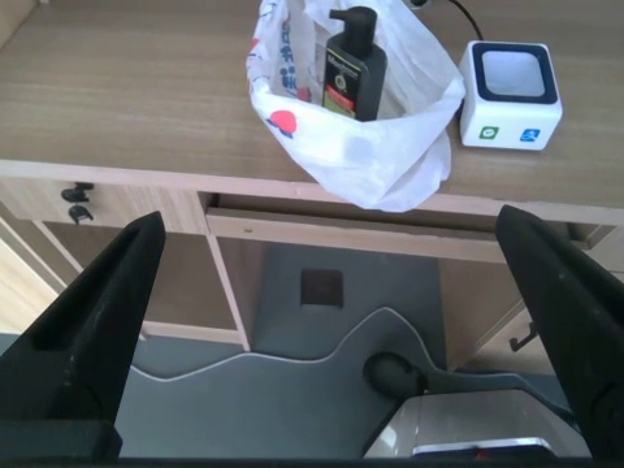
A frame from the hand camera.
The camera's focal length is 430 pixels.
Input: Camera-to-surface at (542, 113) range in inches?
Output: Looks like 18.5 in.
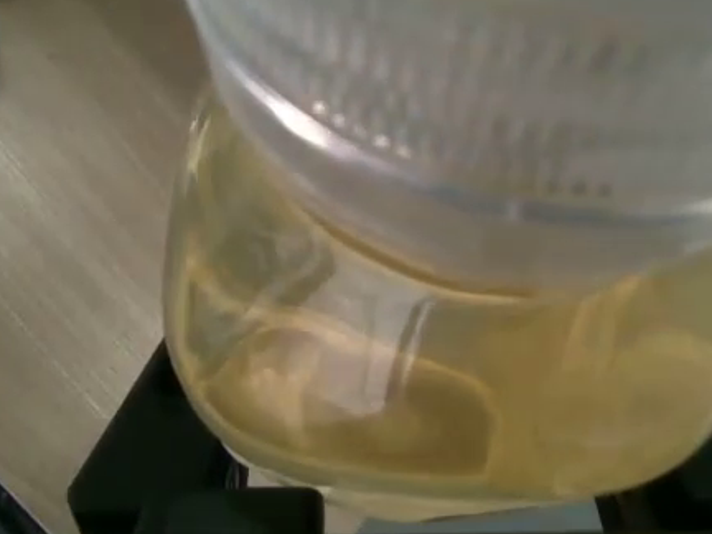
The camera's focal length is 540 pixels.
Input: Camera-to-surface at (58, 83) range in inches?
Output: Looks like 16.6 in.
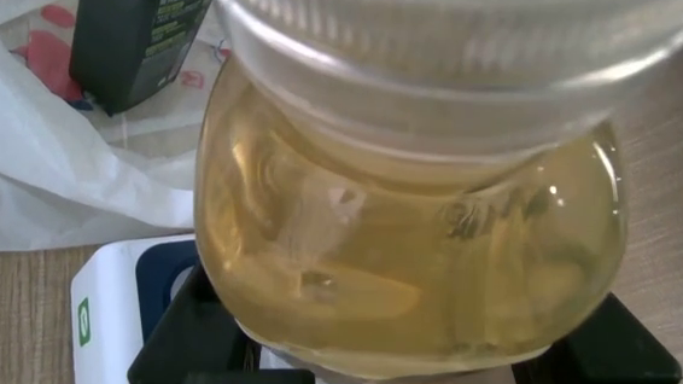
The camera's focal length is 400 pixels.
Input: Camera-to-scanner at (104, 335) range in inches?
Output: Looks like 5.6 in.
